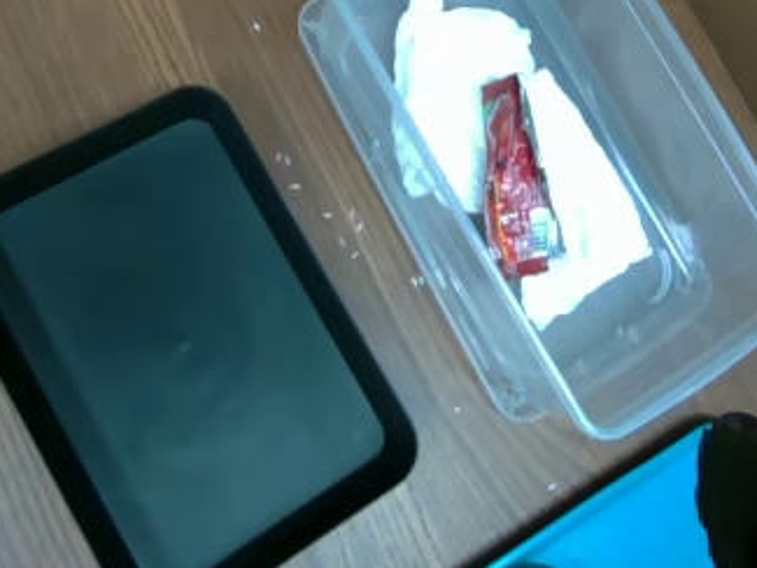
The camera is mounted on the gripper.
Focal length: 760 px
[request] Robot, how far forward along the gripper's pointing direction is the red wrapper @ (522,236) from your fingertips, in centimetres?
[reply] 36.0 cm
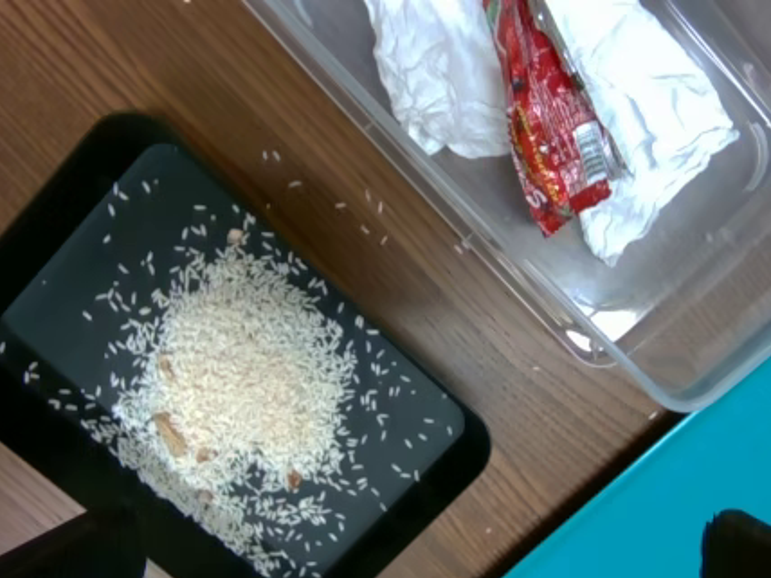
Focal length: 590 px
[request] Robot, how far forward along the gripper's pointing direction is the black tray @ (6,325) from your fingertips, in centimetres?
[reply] 23.4 cm
